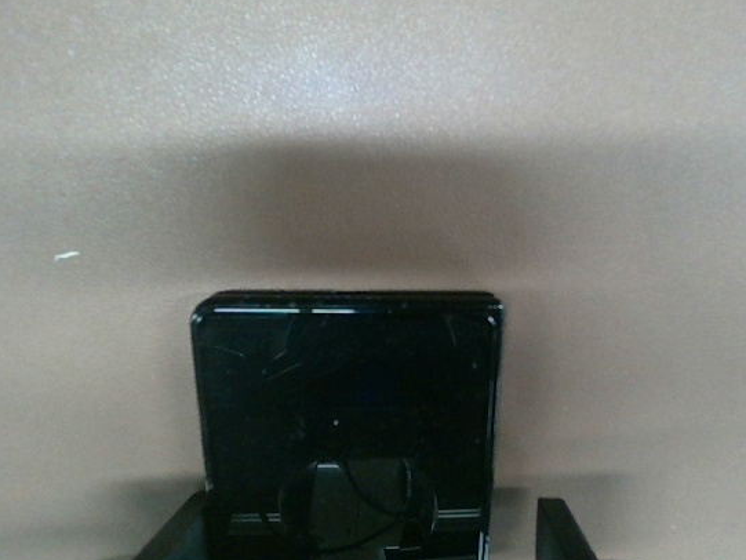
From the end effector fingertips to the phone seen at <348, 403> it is 58 mm.
